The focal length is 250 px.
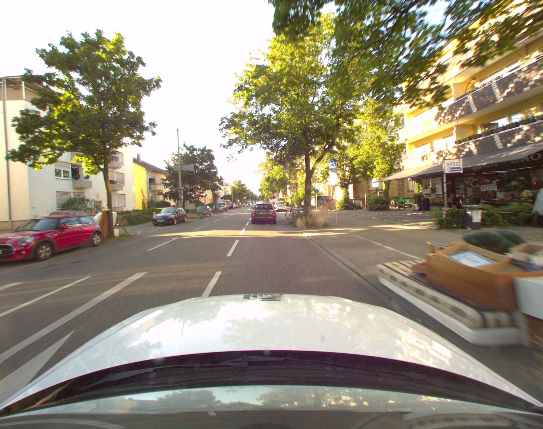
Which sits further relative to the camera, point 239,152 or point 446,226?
point 239,152

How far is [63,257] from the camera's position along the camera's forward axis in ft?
27.3

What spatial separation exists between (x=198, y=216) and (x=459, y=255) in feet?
86.7

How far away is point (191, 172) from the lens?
26.4m

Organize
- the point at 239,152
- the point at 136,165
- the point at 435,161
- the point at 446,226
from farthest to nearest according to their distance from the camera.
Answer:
the point at 136,165
the point at 435,161
the point at 239,152
the point at 446,226

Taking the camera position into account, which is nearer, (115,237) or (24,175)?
(115,237)

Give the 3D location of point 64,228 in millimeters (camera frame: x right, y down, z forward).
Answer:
(-7435, 476, 8522)

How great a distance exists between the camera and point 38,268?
22.0 ft

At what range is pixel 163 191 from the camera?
46.4 meters

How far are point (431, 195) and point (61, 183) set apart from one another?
112 feet

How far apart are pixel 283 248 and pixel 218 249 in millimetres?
2113

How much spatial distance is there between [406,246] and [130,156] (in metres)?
37.5

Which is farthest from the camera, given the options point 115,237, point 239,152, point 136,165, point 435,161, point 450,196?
point 136,165

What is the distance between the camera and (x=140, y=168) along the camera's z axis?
38931 mm

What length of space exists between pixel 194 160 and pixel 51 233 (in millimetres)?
20101

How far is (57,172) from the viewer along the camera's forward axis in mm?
23124

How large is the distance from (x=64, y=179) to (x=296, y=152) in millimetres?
22890

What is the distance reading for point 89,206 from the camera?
84.3ft

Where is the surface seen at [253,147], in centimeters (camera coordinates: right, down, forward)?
(-119, -419, 1528)

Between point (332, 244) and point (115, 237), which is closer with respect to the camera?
point (332, 244)

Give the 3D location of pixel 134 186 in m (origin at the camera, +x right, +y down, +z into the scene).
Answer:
(-22.43, -4.58, 39.06)

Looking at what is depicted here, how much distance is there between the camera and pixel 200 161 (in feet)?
97.5

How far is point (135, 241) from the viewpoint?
1142 cm
